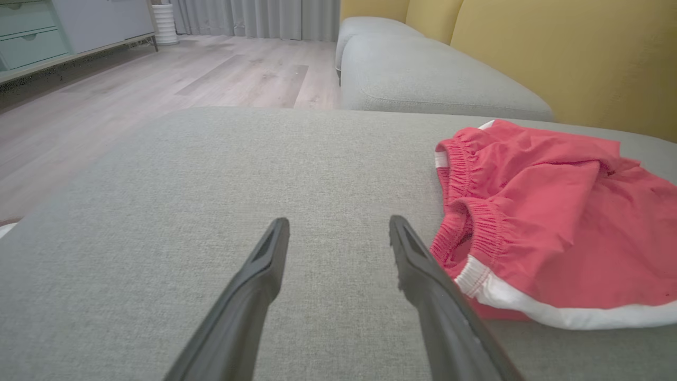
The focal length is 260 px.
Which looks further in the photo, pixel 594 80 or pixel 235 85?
pixel 235 85

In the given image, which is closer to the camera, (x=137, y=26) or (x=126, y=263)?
(x=126, y=263)

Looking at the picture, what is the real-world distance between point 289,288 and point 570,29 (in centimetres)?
101.9

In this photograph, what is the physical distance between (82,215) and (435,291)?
316 millimetres

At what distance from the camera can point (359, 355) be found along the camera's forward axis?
0.16 metres

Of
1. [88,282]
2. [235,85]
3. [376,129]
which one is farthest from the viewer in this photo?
[235,85]

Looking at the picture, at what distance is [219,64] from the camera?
2161 millimetres

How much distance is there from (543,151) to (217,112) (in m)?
0.45

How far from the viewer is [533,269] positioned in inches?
5.60

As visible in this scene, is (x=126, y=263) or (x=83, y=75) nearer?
(x=126, y=263)

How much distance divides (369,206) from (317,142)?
0.14 m

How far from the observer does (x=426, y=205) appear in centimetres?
25.3

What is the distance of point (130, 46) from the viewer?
247.9 centimetres

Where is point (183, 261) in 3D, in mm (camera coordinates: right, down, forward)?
(-121, 47, 200)

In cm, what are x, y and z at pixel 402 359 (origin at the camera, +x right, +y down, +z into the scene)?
(4.0, 10.0, 16.1)

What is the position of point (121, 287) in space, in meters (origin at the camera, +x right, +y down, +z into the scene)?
(-0.159, 0.063, 0.183)

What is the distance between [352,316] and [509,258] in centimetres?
10.6

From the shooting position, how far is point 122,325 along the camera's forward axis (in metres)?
0.17

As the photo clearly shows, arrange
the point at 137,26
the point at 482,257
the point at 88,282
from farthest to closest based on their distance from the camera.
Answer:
the point at 137,26
the point at 88,282
the point at 482,257

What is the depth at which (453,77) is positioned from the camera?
2.423ft

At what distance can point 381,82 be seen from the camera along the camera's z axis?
705 mm

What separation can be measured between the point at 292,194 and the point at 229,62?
8.090ft

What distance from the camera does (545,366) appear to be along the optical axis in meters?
0.16
